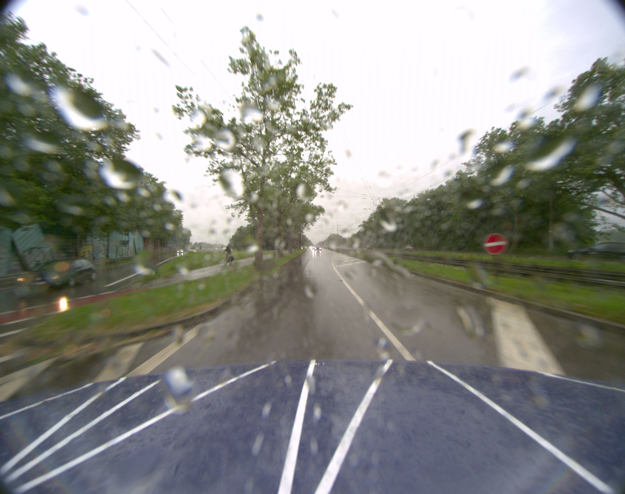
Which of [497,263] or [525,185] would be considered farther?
[525,185]

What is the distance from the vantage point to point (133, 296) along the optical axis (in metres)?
8.60

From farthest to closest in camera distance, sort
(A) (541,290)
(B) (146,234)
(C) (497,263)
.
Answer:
(B) (146,234) > (C) (497,263) > (A) (541,290)

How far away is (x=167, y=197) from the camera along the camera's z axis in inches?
1931

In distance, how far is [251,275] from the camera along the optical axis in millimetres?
12150

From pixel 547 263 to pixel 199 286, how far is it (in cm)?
1864

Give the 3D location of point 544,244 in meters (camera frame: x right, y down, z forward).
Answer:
(33.56, -0.32, 32.65)

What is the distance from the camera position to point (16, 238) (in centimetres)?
1511

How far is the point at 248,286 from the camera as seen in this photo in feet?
28.8

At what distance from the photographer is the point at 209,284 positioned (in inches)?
423

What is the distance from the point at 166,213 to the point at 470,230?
70377mm

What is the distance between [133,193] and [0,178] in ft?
129

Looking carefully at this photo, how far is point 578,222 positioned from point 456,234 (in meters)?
16.6

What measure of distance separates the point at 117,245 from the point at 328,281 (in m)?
36.7

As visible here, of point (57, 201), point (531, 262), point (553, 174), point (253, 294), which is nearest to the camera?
point (253, 294)

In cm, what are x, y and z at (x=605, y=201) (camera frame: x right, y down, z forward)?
(3503, -536, 2687)

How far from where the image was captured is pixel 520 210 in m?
30.6

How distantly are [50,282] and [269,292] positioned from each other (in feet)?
37.3

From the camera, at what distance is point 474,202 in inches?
1314

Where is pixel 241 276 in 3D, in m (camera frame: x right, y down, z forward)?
(-3.71, 1.56, 12.05)

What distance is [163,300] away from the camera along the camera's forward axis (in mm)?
6994

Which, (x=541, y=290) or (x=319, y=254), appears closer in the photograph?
(x=541, y=290)
